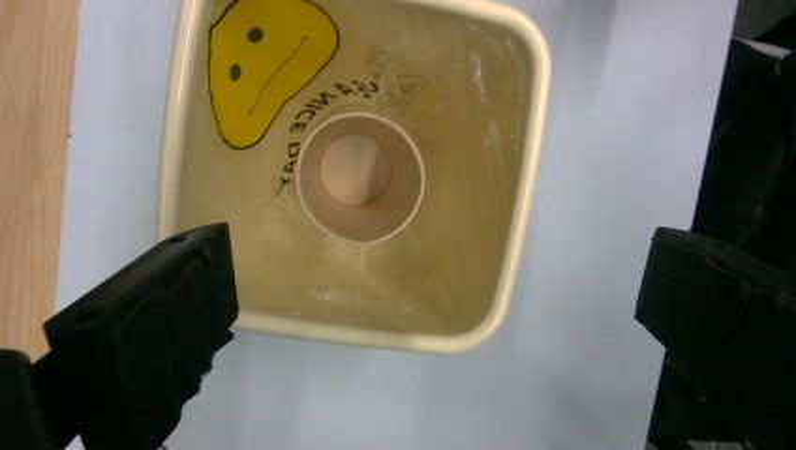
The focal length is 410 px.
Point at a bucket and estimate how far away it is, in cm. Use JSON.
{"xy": [489, 310], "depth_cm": 18.5}
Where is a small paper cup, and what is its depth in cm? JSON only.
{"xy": [361, 190], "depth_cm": 30.0}
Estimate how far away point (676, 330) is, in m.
0.080
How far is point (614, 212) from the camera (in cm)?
33.2
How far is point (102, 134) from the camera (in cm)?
31.1
